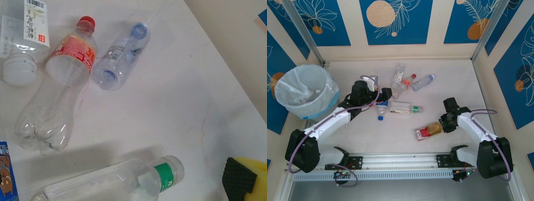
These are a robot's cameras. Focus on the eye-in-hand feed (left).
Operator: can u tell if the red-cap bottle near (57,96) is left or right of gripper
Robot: Left.
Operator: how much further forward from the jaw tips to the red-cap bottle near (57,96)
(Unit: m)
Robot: 0.165 meters.
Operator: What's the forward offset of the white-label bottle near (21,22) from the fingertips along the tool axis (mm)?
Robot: 239 millimeters.
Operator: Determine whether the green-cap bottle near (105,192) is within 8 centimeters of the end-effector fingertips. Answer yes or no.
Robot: No.
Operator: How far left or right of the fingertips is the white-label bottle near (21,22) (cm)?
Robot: 11.7 centimeters to the left.
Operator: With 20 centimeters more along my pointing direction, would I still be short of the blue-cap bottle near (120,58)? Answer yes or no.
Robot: Yes.
